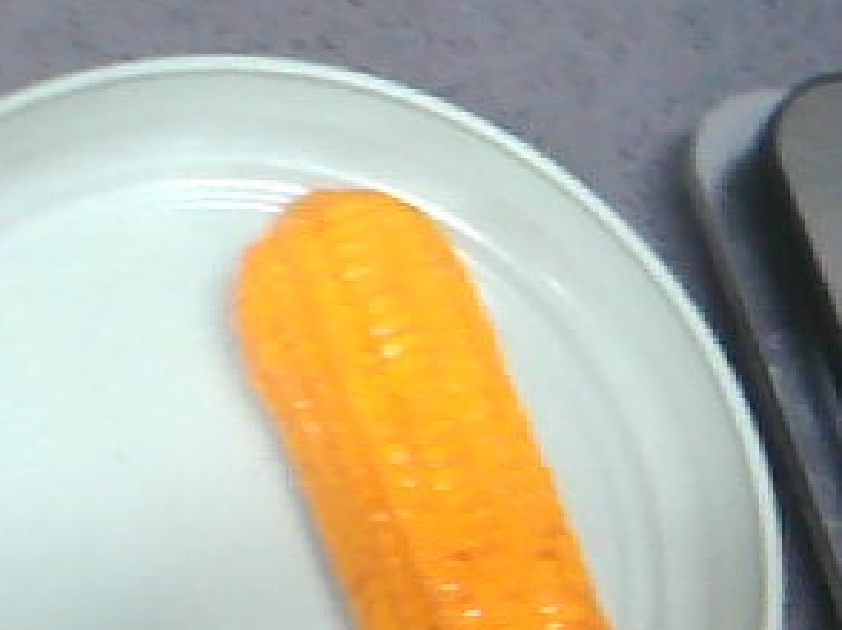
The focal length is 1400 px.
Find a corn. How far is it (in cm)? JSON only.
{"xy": [376, 365], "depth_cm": 25.4}
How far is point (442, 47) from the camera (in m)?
0.335
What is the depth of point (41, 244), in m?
0.291
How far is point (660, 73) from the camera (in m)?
0.342
